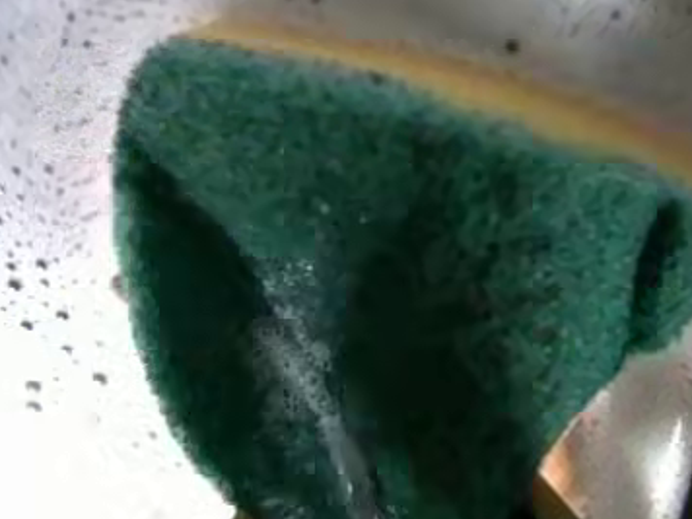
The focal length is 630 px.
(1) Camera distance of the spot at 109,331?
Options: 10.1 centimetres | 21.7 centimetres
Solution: 10.1 centimetres
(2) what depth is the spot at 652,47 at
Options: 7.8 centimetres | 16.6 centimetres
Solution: 7.8 centimetres
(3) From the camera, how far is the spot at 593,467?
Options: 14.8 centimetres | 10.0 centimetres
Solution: 10.0 centimetres
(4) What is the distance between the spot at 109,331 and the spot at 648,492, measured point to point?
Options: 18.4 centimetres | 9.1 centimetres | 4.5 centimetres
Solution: 9.1 centimetres
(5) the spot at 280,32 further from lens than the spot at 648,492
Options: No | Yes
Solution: No
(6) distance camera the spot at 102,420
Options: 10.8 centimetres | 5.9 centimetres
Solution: 10.8 centimetres
